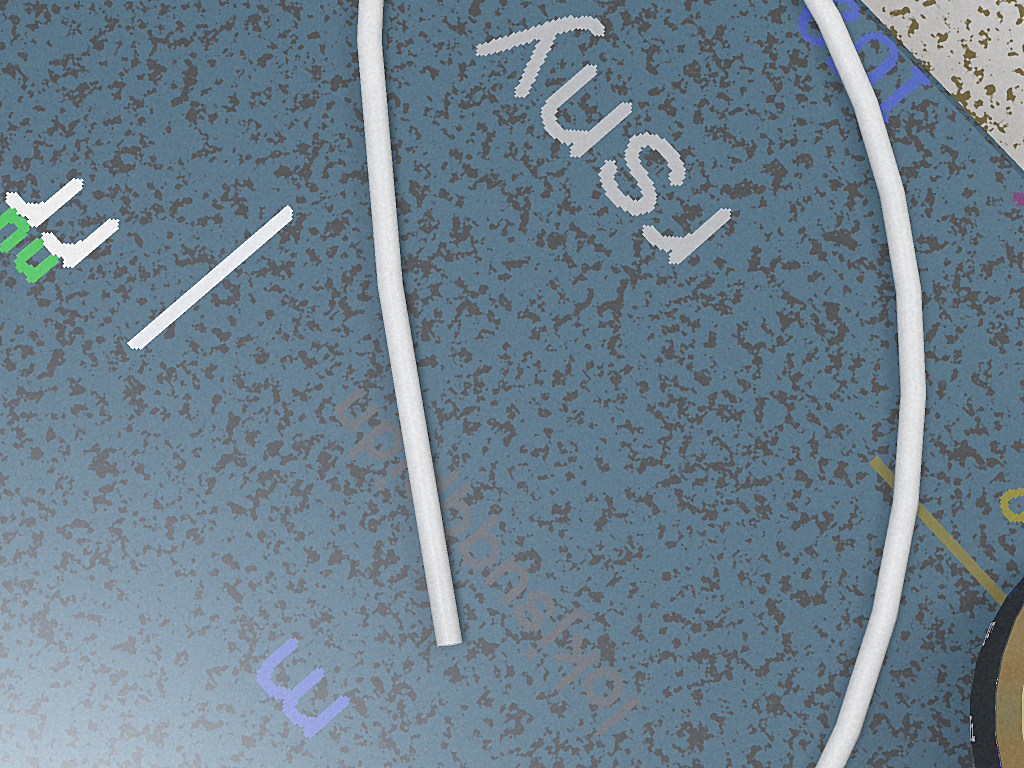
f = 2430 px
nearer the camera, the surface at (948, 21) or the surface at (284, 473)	surface at (284, 473)
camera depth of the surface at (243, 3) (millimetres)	514
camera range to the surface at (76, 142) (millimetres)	509
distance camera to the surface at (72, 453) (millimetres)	498
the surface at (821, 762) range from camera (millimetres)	485
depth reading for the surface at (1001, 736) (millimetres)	458
